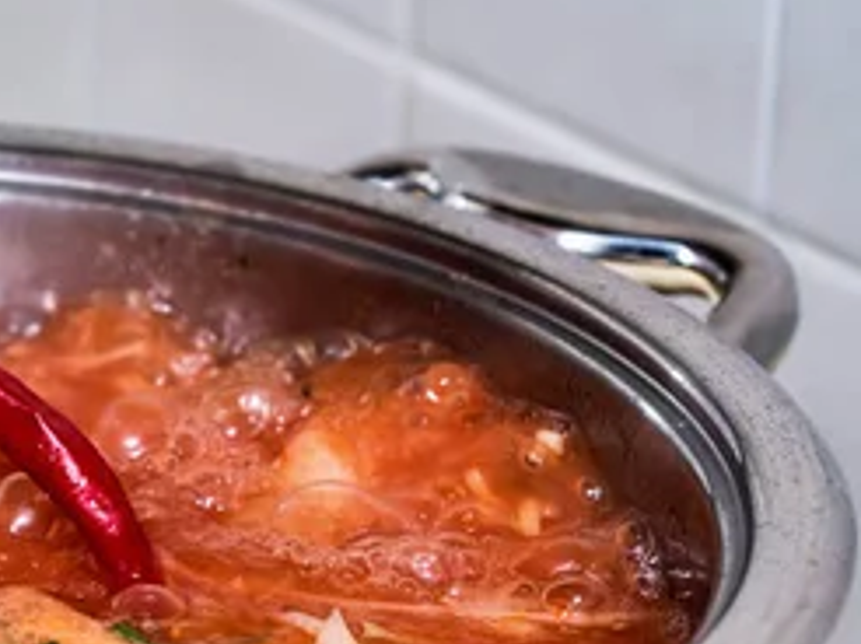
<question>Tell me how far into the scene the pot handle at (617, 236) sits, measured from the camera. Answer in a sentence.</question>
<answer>The camera is 69.4 cm from the pot handle at (617, 236).</answer>
